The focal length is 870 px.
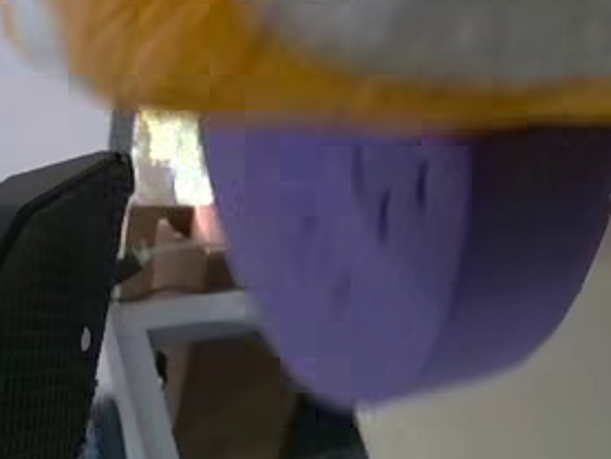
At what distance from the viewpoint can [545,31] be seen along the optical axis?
61 millimetres

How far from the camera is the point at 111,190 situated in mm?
97

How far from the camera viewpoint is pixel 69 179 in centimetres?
8.8

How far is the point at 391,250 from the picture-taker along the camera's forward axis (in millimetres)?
124

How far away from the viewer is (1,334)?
72 mm

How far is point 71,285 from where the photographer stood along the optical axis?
0.086 m
